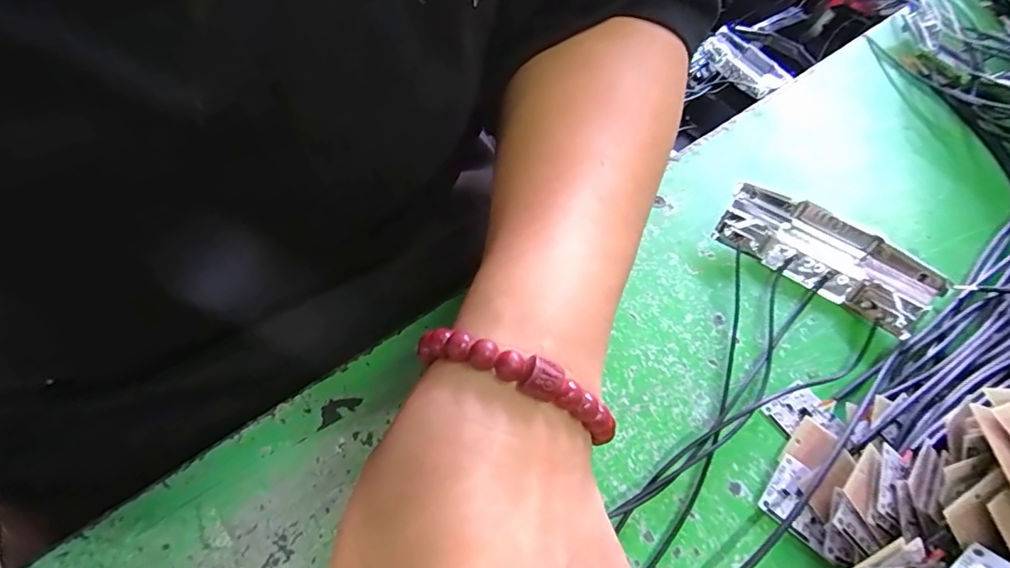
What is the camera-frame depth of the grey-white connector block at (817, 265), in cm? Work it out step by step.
Edge pixels: (731, 203), (928, 308)
True size across the line of sight ≈ 11.1 cm
Size in pixels = √((928 - 731)² + (308 - 203)²) = 223 px
Focal length ≈ 510 px
Depth = focal length × true size / size in pixels = 510 × 11.1 / 223 = 25.4 cm
